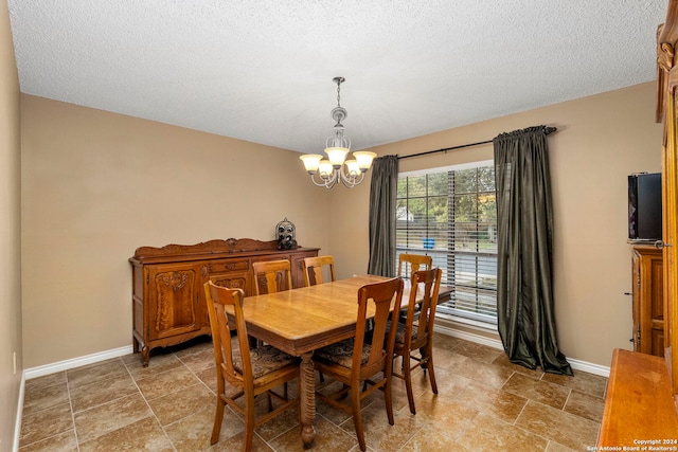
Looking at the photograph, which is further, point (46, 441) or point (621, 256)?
point (621, 256)

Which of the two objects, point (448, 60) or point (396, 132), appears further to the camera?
point (396, 132)

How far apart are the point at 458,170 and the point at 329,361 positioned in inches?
111

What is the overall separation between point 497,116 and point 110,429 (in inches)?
170

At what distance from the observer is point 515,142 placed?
3207 millimetres

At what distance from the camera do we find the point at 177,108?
315 centimetres

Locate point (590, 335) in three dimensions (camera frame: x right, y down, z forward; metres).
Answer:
(2.32, 1.01, 2.89)

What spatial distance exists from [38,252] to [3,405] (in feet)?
6.11

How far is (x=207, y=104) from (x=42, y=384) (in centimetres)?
287

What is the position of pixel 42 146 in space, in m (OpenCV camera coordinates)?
(-2.72, -0.73, 2.88)

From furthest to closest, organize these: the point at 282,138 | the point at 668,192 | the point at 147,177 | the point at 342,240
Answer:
1. the point at 342,240
2. the point at 282,138
3. the point at 147,177
4. the point at 668,192

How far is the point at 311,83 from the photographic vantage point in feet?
8.51

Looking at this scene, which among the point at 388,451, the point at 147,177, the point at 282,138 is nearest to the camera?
the point at 388,451

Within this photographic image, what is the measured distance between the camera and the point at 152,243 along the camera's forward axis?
11.5 ft

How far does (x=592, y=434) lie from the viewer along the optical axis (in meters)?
2.04

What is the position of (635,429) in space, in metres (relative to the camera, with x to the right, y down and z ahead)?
(0.99, 0.68, 1.05)

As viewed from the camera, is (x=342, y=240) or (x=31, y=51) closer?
(x=31, y=51)

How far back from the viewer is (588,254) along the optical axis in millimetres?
2898

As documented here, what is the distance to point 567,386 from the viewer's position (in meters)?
2.64

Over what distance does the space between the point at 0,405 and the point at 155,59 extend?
218cm

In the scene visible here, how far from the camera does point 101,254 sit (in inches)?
126

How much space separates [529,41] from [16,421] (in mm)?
4121

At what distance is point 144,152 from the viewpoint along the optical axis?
3.47 m
